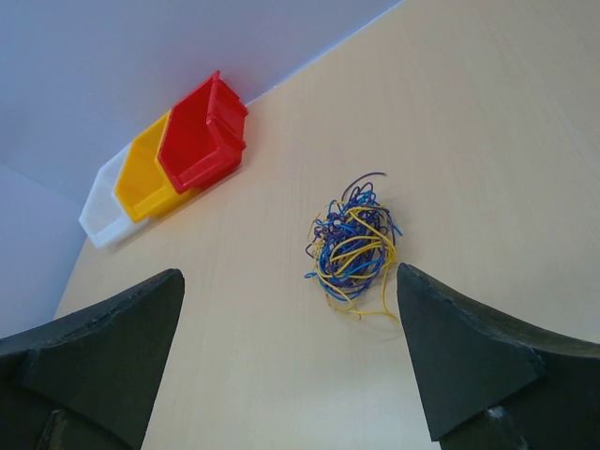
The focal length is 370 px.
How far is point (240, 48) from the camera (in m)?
0.585
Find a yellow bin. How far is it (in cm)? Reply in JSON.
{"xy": [144, 191], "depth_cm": 68.1}
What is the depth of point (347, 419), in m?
0.281
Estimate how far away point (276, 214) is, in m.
0.457
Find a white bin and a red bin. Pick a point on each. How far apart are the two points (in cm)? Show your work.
White bin: at (105, 220), depth ≈ 72.0 cm
Red bin: at (202, 145), depth ≈ 67.0 cm
Difference across the image ≈ 24.5 cm
Depth difference = 72.0 - 67.0 = 5.0 cm
Straight-line distance = √(difference across the image² + depth difference²) = √(24.5² + 5.0²) = 25.0 cm
